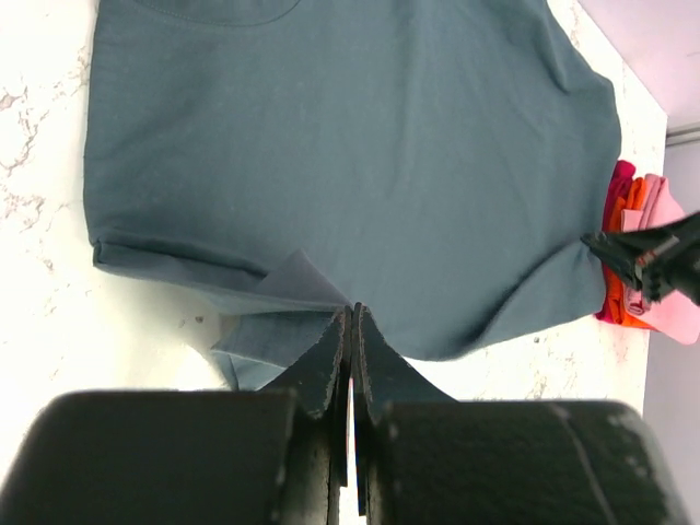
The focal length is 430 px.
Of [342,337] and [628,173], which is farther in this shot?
[628,173]

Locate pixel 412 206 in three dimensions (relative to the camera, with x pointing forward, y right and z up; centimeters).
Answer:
(39.5, 5.2, 5.4)

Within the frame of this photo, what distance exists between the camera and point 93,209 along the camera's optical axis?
0.798ft

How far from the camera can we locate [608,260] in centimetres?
50.2

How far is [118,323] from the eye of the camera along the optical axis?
0.822ft

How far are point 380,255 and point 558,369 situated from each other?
0.33m

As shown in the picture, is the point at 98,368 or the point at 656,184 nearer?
the point at 98,368

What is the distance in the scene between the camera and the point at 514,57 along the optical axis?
0.50 meters

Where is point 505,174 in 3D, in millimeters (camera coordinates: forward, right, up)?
(483, 169, 102)

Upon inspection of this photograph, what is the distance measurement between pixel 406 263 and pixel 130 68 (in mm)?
254

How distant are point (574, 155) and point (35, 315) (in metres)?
0.61

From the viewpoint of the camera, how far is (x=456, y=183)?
0.43m

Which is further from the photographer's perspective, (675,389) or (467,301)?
(675,389)

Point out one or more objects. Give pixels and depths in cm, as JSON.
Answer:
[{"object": "cloth", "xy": [350, 141], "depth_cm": 35.3}]

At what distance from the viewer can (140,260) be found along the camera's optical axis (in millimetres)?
249

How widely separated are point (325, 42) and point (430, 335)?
270mm

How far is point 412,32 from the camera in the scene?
1.305ft

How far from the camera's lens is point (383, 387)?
8.0cm
